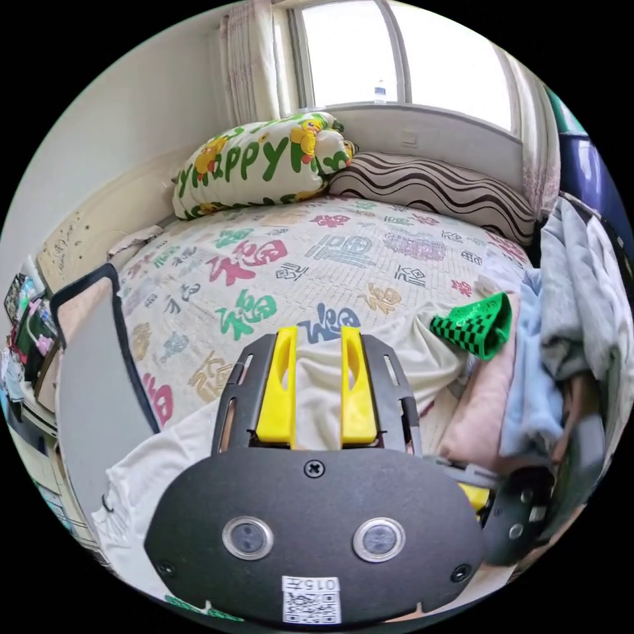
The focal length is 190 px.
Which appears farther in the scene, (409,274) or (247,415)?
(409,274)

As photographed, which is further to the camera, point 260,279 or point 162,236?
point 162,236

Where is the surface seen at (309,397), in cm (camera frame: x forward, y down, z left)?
(22.3, 9.4, 1.2)

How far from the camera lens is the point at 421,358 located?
0.778 feet

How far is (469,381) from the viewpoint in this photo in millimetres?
195

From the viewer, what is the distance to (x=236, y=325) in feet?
1.01

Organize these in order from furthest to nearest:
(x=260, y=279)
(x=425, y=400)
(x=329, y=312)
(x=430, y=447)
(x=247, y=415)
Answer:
(x=260, y=279) → (x=329, y=312) → (x=425, y=400) → (x=430, y=447) → (x=247, y=415)

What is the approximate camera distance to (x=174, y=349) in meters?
0.29

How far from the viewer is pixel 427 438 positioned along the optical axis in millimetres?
173

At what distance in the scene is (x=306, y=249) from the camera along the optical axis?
45.8 cm

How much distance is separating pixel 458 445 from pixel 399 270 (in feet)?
1.12

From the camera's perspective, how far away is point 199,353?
0.915 ft

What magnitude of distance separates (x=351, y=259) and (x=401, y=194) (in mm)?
584

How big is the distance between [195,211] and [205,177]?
0.25m

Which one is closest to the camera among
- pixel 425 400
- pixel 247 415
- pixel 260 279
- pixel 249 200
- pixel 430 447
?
pixel 247 415

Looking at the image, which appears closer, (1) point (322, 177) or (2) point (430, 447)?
(2) point (430, 447)

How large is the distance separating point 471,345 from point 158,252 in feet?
3.84

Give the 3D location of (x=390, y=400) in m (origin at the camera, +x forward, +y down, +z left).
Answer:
(0.071, 0.033, -0.030)

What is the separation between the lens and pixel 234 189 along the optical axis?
747 mm

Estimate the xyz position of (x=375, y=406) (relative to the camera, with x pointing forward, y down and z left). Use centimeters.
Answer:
(7.0, 3.4, -2.3)

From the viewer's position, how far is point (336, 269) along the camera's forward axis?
1.266 ft

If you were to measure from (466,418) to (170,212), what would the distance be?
6.432ft

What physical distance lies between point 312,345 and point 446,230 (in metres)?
0.63
